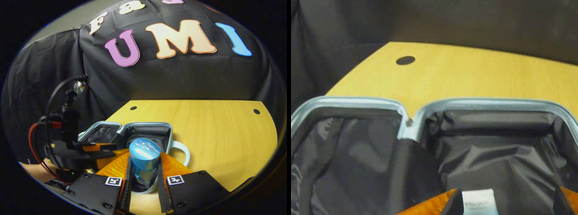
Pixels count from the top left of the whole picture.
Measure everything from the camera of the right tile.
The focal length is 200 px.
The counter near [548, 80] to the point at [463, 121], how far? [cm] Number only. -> 30.7
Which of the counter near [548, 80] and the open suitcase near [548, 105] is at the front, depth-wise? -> open suitcase
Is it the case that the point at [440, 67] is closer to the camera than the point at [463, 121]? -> No
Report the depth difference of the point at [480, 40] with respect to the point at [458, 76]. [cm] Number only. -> 9.3
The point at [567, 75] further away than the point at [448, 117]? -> Yes
